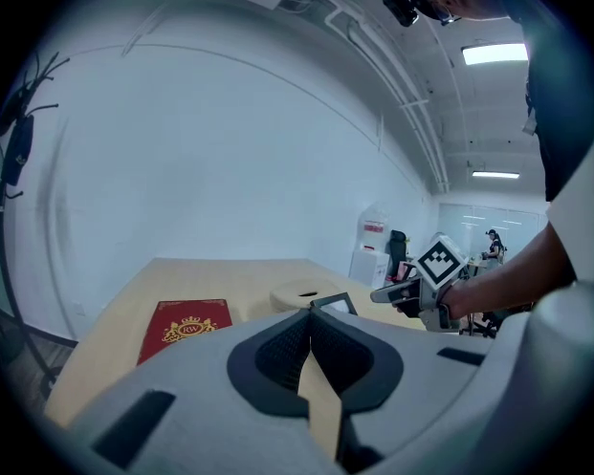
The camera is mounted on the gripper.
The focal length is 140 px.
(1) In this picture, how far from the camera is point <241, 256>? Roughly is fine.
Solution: Its depth is about 33 in.
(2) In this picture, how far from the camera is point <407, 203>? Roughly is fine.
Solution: Its depth is about 82 in.
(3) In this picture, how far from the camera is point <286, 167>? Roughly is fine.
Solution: Its depth is about 36 in.
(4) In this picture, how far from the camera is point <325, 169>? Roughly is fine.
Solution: Its depth is about 43 in.
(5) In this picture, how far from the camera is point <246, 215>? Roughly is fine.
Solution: Its depth is about 33 in.
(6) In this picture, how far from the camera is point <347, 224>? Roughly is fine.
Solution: Its depth is about 52 in.
